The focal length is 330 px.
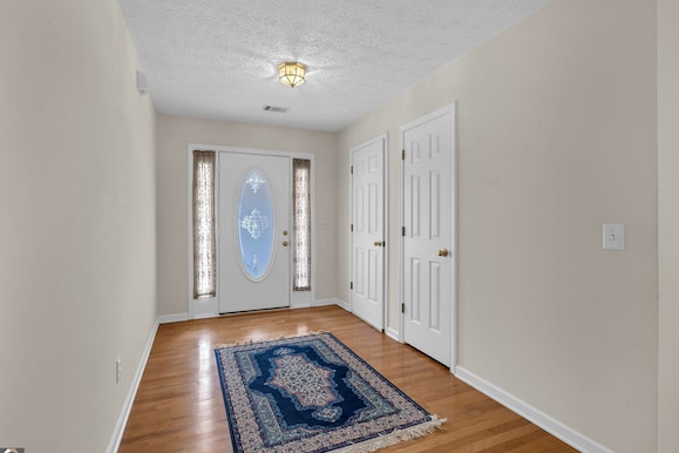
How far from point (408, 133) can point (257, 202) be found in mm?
2173

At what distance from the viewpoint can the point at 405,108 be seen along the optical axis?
10.9 feet

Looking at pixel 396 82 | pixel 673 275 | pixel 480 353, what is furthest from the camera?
pixel 396 82

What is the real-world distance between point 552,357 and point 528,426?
0.47 meters

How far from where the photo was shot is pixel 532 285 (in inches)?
84.1

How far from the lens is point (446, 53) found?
8.50 ft

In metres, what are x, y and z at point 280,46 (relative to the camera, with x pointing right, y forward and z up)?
(-0.44, 2.40, 1.32)

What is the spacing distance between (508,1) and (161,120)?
3694 millimetres

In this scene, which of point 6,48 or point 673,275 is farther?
point 673,275

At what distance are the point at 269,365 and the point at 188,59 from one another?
2.59 metres

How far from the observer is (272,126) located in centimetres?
443

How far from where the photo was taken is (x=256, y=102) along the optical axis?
3.54m

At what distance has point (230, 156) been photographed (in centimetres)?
423

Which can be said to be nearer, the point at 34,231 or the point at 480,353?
the point at 34,231

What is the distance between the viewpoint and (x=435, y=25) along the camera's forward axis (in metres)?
2.20

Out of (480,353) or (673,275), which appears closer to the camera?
(673,275)

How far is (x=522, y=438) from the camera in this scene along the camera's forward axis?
6.50ft

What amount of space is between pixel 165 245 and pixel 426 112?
3274mm

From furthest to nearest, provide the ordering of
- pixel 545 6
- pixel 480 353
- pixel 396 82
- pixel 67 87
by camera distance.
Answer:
1. pixel 396 82
2. pixel 480 353
3. pixel 545 6
4. pixel 67 87

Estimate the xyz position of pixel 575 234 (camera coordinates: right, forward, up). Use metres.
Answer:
(1.31, 1.91, -0.04)

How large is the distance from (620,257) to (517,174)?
745 mm

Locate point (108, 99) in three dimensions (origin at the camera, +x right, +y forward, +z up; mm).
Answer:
(-1196, 1654, 658)

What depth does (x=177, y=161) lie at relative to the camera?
3.98 metres
